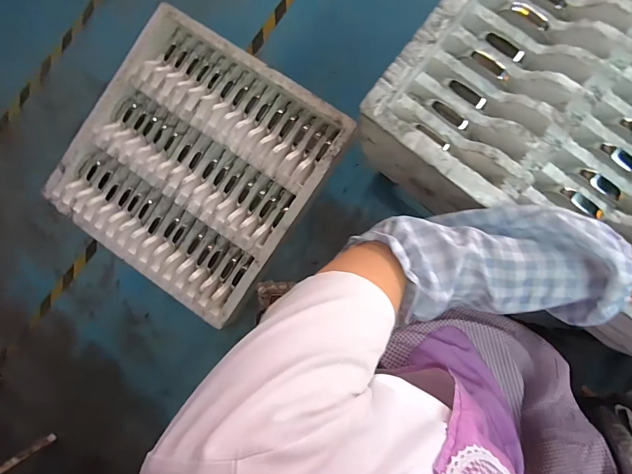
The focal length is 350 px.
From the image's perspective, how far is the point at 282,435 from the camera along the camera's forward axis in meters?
0.155

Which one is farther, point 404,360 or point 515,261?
point 404,360

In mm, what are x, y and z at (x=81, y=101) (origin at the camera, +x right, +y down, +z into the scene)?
(-1093, -635, 1633)

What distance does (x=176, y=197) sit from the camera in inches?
31.13

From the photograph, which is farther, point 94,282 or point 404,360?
point 94,282

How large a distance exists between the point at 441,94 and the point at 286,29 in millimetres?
1255

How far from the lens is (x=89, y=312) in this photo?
1.453 m

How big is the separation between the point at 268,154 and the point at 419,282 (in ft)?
1.859

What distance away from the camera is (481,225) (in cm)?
36.9

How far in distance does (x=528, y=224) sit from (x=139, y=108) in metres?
0.897

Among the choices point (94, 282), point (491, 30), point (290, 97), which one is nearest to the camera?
point (491, 30)

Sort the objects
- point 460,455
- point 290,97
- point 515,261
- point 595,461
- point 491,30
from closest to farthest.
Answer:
point 460,455, point 515,261, point 491,30, point 595,461, point 290,97

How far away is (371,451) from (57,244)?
5.843ft

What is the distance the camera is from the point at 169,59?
0.853 metres

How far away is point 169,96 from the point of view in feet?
2.682

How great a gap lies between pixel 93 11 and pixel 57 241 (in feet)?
3.411

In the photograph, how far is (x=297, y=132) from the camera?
2.646 ft

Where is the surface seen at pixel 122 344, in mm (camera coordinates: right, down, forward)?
(-788, 440, 1426)

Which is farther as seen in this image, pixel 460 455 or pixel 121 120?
pixel 121 120

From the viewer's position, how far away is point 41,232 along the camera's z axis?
4.983ft

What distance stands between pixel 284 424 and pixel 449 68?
1.390 feet

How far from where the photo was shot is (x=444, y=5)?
1.274ft

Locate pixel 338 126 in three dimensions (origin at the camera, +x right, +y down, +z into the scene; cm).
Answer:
(4.9, -24.5, 77.2)
